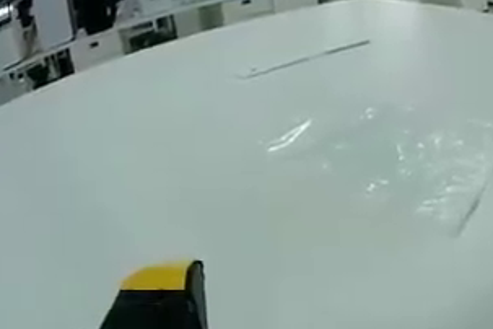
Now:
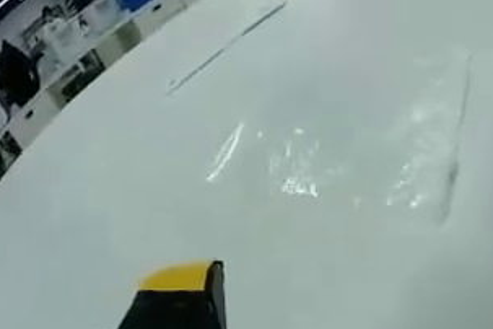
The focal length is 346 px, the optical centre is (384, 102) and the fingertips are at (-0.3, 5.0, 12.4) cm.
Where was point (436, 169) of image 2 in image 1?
[465, 197]
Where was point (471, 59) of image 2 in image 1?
out of view
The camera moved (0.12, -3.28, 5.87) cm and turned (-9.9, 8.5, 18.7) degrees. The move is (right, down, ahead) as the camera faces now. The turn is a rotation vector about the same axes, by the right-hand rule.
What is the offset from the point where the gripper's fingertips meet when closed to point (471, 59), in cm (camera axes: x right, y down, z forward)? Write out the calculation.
Same point in image 1: out of view, so can't triangulate
Depth ≈ 34.1 cm
Right of the camera ≈ 8.7 cm
Down from the camera ≈ -4.4 cm
Offset = (right, down, depth) - fingertips = (8.7, -4.4, 34.1) - (-0.3, 5.0, 12.4) = (9.0, -9.4, 21.7) cm
Would closing now pinch that exact spot? no
